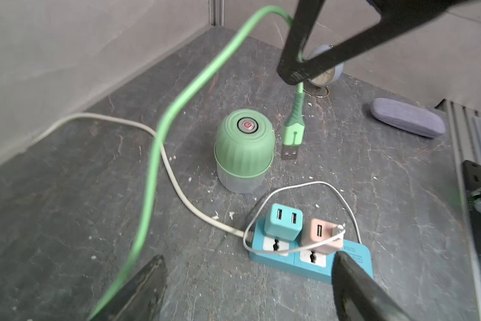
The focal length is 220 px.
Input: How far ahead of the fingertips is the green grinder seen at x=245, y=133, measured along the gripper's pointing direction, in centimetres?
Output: 20
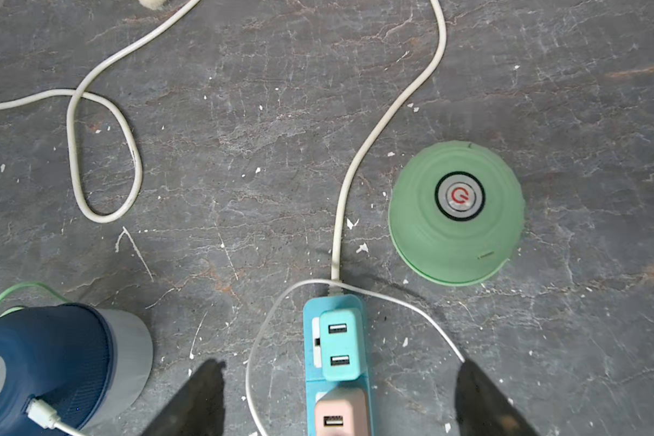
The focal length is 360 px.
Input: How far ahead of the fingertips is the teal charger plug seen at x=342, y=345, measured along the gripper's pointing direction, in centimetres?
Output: 10
